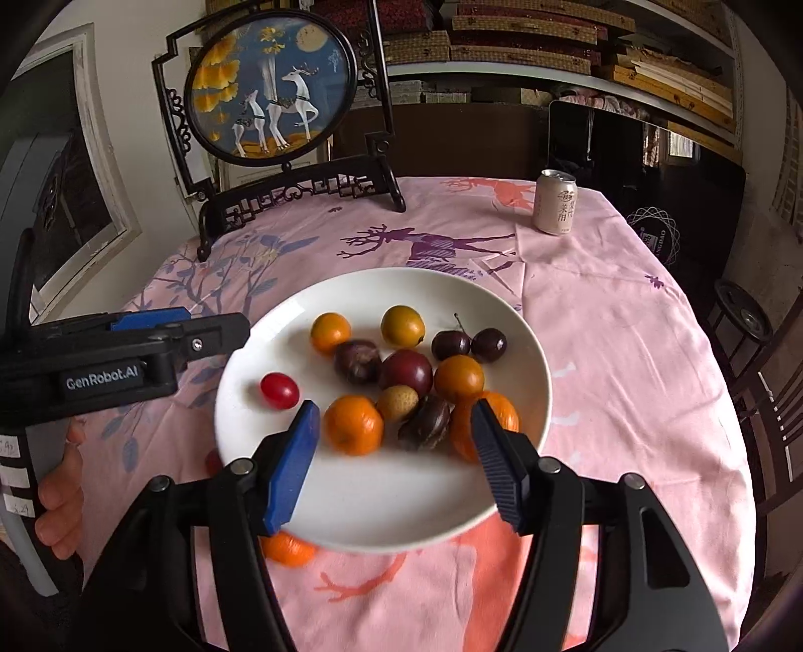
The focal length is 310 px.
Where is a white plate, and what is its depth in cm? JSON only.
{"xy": [381, 522], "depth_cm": 16.1}
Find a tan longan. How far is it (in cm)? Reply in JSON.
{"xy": [397, 401], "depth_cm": 18.9}
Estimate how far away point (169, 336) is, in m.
0.096
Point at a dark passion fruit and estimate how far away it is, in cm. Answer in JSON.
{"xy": [357, 361], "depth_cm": 23.8}
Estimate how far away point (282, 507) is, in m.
0.073
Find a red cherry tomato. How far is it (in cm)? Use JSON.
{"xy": [279, 389], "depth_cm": 21.8}
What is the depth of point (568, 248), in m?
0.362
